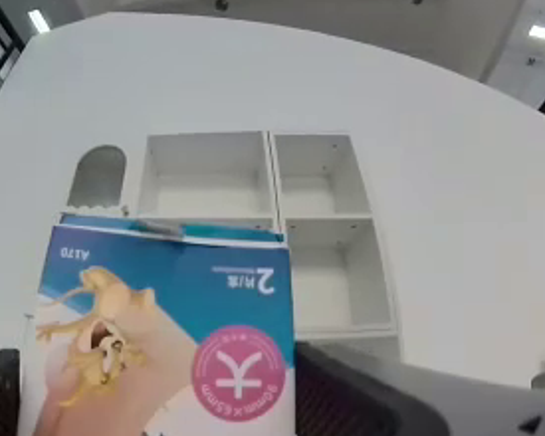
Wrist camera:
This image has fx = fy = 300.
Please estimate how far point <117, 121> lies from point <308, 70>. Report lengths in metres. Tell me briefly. About 1.03m.
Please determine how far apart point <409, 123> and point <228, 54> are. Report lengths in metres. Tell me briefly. I'd say 1.00m.
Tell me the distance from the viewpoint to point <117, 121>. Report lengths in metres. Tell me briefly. 1.32m from the camera.
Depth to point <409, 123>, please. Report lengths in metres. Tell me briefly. Estimated at 1.42m.
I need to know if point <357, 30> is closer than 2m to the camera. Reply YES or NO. NO
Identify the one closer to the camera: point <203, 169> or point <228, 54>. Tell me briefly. Point <203, 169> is in front.
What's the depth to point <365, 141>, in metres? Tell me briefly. 1.35m or so.
